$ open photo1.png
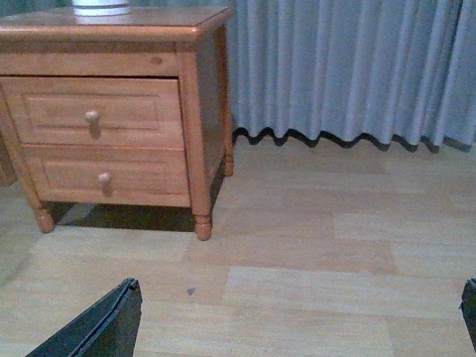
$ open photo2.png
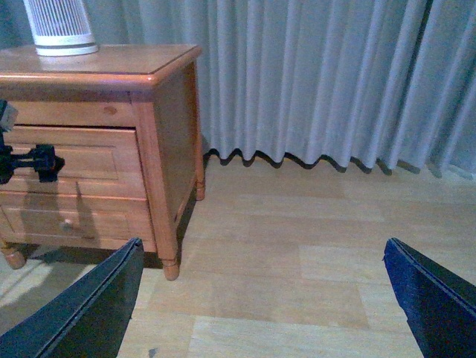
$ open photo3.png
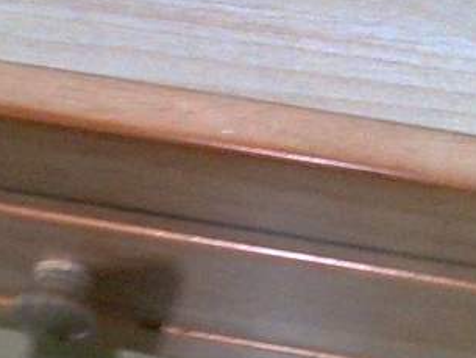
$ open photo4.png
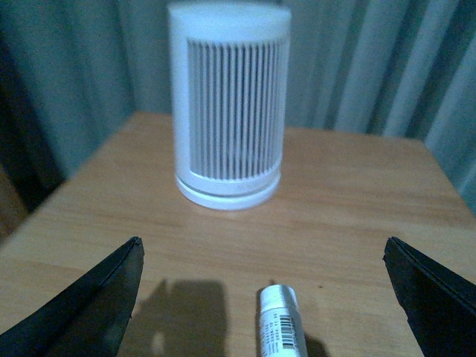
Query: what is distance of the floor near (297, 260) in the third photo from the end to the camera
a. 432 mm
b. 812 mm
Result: b
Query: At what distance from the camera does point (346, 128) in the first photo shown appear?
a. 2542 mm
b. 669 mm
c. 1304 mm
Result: c
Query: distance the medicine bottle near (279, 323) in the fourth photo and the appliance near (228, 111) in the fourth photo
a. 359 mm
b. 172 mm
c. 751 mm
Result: b
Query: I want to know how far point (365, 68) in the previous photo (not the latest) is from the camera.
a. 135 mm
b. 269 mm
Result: b
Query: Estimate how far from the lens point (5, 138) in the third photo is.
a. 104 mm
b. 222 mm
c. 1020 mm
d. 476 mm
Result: a
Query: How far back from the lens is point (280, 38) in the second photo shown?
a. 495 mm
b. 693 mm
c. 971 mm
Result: c
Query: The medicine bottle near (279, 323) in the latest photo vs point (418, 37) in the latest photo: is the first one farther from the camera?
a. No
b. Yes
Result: a
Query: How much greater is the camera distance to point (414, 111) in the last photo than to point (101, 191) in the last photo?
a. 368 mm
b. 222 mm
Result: b
